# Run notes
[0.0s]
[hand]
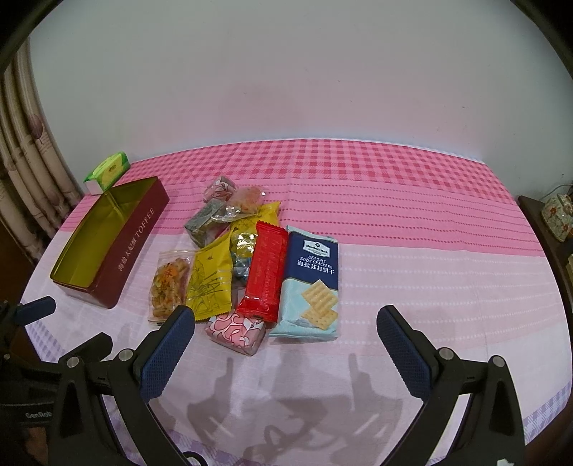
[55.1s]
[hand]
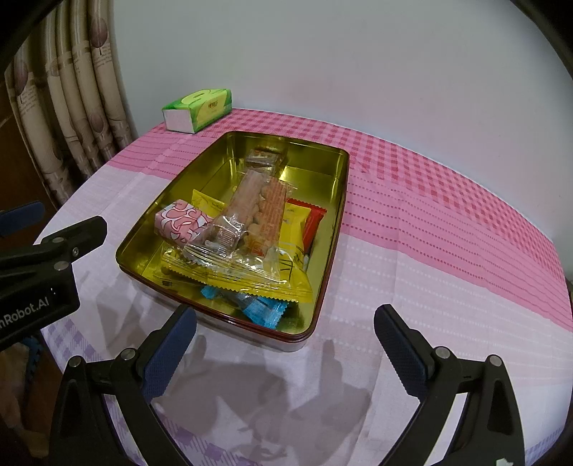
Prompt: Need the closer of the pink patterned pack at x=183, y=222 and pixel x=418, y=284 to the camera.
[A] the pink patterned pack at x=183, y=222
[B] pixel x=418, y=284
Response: [A] the pink patterned pack at x=183, y=222

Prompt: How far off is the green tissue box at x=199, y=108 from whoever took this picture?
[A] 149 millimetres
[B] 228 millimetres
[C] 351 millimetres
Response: [C] 351 millimetres

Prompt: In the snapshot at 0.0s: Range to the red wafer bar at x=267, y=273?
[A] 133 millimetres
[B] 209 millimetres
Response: [B] 209 millimetres

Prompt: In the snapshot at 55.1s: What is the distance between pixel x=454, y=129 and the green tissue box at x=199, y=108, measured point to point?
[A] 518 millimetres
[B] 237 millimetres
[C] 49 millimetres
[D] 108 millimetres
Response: [A] 518 millimetres

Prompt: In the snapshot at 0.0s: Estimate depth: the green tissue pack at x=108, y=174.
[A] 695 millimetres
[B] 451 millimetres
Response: [B] 451 millimetres

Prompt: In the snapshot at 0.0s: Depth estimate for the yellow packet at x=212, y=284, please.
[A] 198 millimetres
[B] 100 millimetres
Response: [A] 198 millimetres

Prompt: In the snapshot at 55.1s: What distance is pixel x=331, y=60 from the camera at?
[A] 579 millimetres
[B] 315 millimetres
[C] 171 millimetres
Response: [B] 315 millimetres

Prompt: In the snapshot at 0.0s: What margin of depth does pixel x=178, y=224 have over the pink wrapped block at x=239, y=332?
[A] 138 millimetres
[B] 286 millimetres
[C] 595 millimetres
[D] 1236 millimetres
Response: [A] 138 millimetres

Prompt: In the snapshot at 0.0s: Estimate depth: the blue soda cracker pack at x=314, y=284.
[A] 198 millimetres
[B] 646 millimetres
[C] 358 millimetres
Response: [A] 198 millimetres

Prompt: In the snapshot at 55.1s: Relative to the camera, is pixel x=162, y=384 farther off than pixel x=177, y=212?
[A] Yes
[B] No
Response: [B] No

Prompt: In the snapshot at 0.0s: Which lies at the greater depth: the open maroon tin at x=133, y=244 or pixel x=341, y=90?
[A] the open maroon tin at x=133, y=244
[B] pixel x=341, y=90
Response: [B] pixel x=341, y=90

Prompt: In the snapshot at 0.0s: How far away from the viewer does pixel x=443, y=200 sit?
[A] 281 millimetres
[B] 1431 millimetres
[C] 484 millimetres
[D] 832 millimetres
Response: [A] 281 millimetres

